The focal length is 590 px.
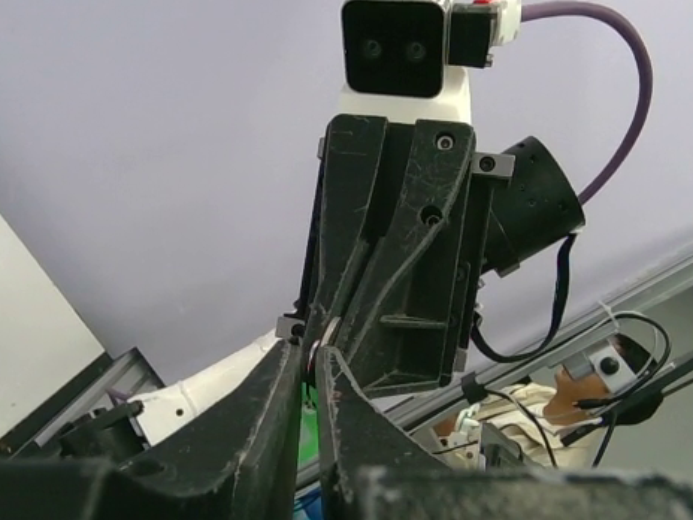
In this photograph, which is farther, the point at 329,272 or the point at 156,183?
the point at 156,183

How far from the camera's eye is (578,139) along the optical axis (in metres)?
0.723

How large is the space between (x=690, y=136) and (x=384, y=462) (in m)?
0.778

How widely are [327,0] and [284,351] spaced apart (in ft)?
2.146

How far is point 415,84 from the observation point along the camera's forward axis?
0.245 m

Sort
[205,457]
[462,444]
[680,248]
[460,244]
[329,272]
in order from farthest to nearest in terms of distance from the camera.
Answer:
[462,444] > [680,248] > [460,244] > [329,272] > [205,457]

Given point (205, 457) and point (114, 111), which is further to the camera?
point (114, 111)

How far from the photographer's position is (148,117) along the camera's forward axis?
0.745 meters

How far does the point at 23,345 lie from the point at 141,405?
0.238 m

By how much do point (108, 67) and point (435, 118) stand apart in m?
0.616

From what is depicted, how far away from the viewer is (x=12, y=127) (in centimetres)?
75.6

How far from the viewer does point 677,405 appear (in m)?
3.440

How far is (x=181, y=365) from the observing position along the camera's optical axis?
0.843 metres

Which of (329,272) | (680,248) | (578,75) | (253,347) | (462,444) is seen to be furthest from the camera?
(462,444)

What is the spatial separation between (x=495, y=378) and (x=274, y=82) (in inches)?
18.58

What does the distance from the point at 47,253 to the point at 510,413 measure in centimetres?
66.5

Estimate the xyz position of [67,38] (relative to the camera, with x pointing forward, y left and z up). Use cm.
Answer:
(72.3, 34.5, 27.4)

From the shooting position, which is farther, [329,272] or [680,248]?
[680,248]

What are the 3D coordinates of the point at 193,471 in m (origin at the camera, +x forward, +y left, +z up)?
(0.070, 0.019, -0.026)

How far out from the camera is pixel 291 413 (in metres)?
0.123

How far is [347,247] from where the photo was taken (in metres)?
0.198

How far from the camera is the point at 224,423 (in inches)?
3.54

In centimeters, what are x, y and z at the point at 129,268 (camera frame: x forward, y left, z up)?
(80.4, 30.1, -1.2)
